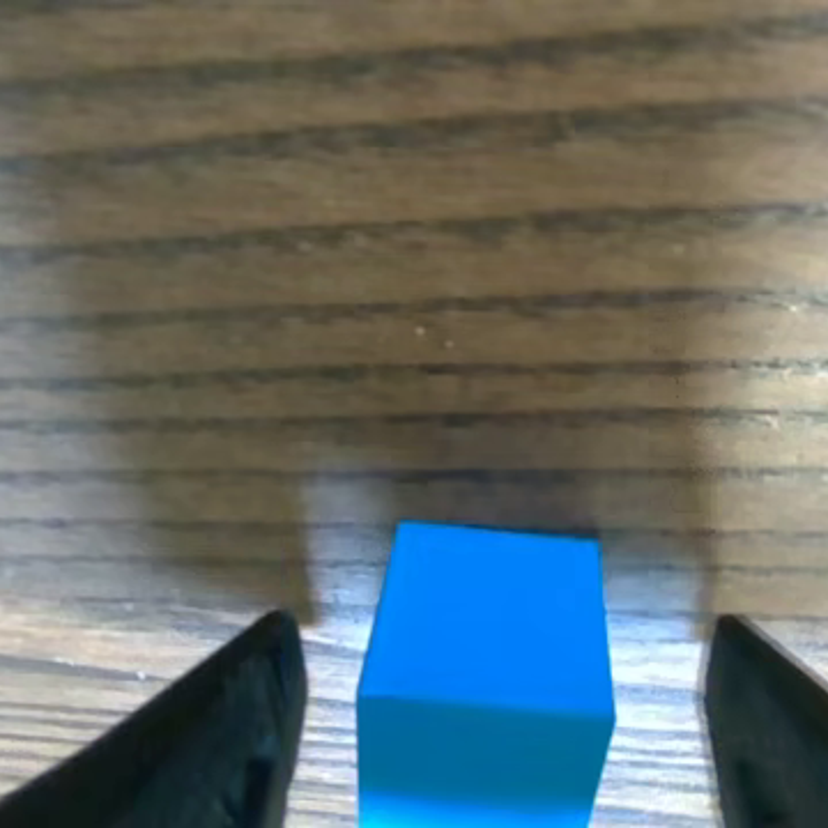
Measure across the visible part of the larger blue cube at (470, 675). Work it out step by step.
True size ≈ 2.6 cm
Edge pixels: (364, 675), (610, 675)
Apparent size = 610 - 364 = 246 px
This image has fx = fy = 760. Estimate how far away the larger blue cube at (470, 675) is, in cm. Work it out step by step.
Depth = focal length × true size / apparent size = 760 × 2.6 / 246 = 8.0 cm
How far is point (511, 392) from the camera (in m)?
0.086
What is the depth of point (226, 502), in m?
0.097
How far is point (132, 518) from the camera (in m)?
0.099
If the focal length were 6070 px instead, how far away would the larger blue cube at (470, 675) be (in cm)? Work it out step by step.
Depth = focal length × true size / apparent size = 6070 × 2.6 / 246 = 64.2 cm
